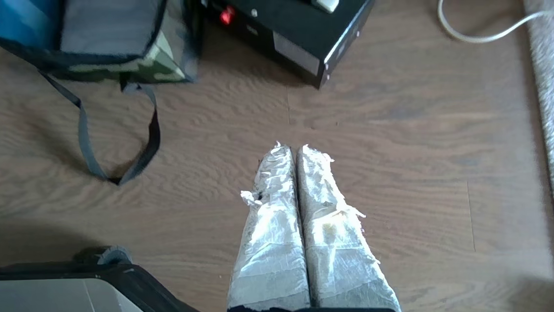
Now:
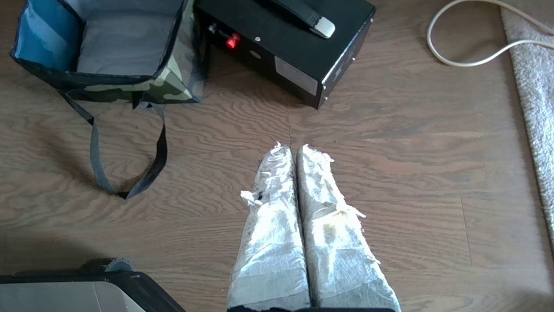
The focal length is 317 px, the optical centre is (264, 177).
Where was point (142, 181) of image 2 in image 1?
[135, 166]
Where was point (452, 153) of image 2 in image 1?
[459, 136]
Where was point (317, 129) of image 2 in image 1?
[318, 110]
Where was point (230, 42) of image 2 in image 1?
[224, 16]
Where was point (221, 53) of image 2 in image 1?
[216, 28]
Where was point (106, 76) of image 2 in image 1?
[90, 55]
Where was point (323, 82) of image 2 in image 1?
[325, 61]
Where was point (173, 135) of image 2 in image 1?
[166, 117]
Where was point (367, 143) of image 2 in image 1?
[370, 125]
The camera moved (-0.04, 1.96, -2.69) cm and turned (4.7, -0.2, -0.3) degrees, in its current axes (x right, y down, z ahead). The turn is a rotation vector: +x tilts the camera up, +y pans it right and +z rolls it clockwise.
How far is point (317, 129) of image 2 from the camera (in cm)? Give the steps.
In image 1: (318, 110)
Lens distortion: small
With the camera's turn undone = (318, 110) rotated by (-4.7, 0.2, 0.3) degrees = (319, 137)
Parallax in y = 137 - 129 = 8 px, too small to triangulate
Estimated depth ~ 63.8 cm
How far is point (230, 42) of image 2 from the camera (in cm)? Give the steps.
In image 1: (224, 16)
Lens distortion: small
With the camera's turn undone = (224, 16) rotated by (-4.7, 0.2, 0.3) degrees = (227, 47)
Parallax in y = 47 - 42 = 5 px, too small to triangulate
Estimated depth ~ 54.5 cm
